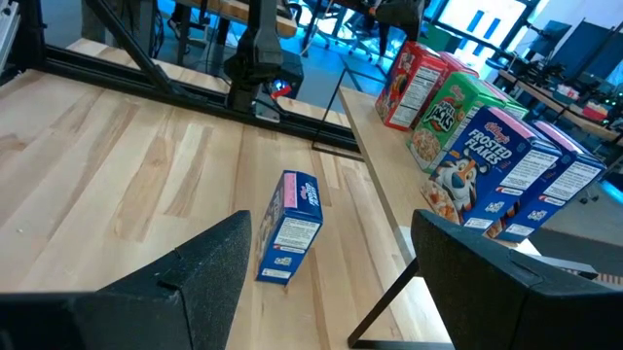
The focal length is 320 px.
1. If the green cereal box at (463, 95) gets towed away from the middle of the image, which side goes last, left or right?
left
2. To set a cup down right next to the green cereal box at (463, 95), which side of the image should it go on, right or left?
right
